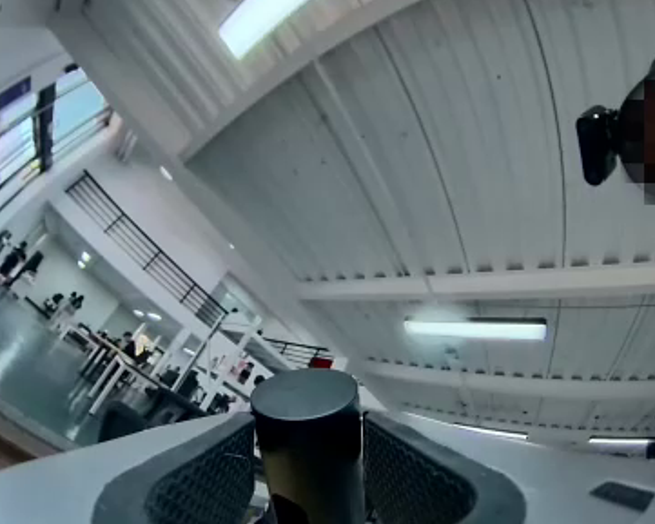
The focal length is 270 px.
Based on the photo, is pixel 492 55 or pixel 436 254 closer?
pixel 492 55

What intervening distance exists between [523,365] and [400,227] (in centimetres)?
233.1

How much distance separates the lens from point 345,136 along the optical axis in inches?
67.56

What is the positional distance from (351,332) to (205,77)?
3.327 m

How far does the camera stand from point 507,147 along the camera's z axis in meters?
1.344

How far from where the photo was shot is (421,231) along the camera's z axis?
2028 mm

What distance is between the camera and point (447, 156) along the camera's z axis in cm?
153.9

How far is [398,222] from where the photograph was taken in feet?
6.484

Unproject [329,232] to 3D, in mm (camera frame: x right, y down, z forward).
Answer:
(17, -262, 2454)

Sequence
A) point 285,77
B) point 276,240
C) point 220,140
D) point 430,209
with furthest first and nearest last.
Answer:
point 276,240 → point 220,140 → point 430,209 → point 285,77

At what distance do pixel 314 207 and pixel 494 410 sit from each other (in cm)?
436.0

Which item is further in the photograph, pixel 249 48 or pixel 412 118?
pixel 412 118

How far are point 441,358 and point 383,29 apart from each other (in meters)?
3.419

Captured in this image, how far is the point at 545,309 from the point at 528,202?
3.664 ft

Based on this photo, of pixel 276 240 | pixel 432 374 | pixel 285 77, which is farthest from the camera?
pixel 432 374

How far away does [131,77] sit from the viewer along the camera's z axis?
1.783 metres

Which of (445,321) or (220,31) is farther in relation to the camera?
(445,321)

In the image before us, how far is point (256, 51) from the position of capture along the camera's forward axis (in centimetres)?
146.4

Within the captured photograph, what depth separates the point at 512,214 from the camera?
160.8cm

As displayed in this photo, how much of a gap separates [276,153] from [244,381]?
194.6 cm

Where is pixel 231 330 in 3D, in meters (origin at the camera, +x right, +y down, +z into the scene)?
(-0.875, 0.627, 2.355)

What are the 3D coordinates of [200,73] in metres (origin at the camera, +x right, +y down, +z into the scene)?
(-0.907, -1.406, 1.692)

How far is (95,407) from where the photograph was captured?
7.492 feet
